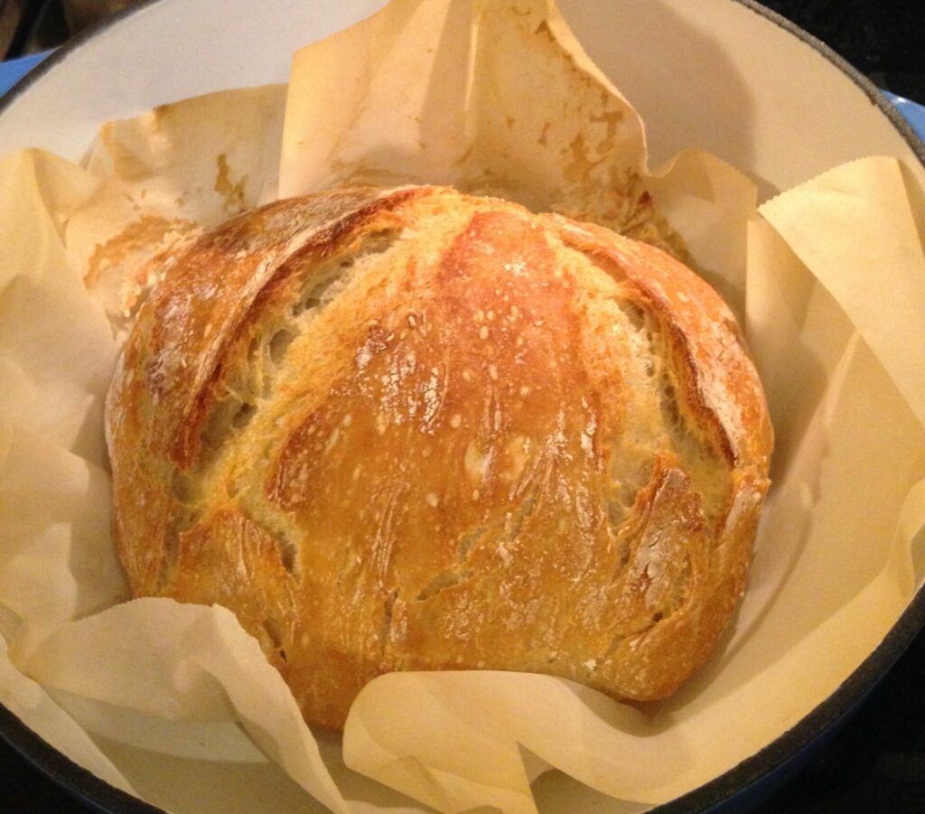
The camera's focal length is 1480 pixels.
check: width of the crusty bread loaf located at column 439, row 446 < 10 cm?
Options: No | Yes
No
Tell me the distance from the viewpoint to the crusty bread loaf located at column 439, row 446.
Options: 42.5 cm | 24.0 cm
42.5 cm
